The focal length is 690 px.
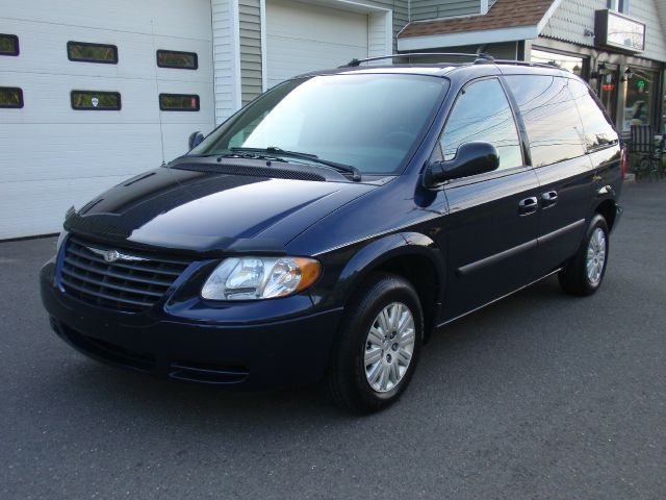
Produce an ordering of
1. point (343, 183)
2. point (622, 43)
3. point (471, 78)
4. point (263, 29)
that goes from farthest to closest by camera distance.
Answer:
point (622, 43) > point (263, 29) > point (471, 78) > point (343, 183)

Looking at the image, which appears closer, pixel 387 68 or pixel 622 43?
pixel 387 68

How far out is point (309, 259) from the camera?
10.0 ft

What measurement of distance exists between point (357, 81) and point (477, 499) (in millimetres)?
2688

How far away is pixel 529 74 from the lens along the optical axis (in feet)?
16.5

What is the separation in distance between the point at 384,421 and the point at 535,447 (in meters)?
0.73

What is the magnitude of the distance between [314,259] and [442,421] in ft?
3.63

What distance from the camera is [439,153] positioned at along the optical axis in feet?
12.8

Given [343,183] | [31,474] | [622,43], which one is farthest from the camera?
[622,43]

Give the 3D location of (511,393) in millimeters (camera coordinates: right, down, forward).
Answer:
(990, 794, 3828)

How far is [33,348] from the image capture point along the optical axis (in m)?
4.41

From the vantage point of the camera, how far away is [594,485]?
2895 mm

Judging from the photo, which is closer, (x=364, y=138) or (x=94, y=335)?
(x=94, y=335)

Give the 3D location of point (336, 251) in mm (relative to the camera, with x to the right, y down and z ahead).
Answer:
(17, 7, 3148)

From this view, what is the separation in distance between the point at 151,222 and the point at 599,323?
136 inches

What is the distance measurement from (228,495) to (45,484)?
0.77 meters

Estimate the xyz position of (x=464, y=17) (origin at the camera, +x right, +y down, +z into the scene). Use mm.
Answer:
(2375, -4197, 12453)

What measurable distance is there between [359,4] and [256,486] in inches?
393

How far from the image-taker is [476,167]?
3.75m

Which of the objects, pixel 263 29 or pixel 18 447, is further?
pixel 263 29

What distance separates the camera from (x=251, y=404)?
3592 millimetres

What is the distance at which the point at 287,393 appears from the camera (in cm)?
373

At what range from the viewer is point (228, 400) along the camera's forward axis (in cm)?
364
